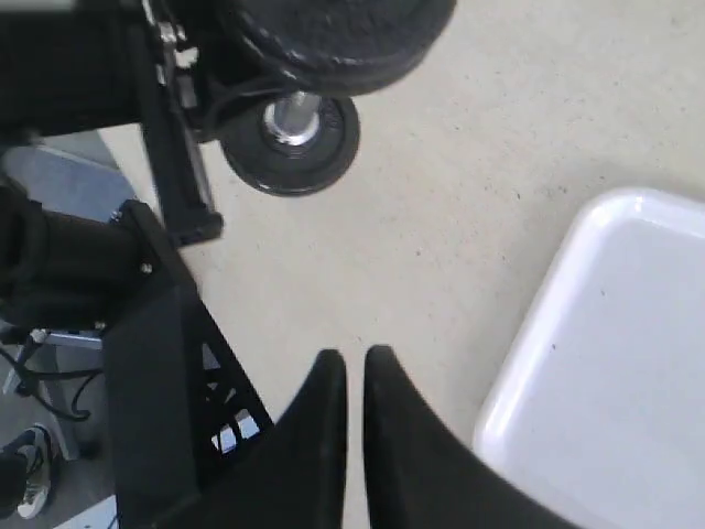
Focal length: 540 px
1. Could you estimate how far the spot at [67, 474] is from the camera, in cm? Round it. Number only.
173
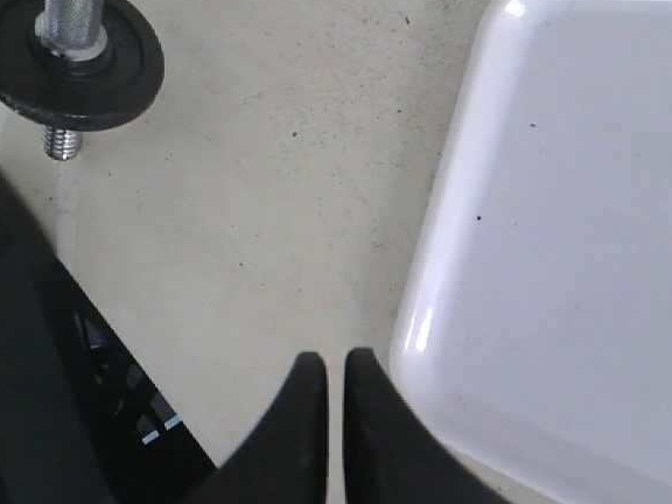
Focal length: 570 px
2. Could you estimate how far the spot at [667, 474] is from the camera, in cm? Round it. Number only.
20
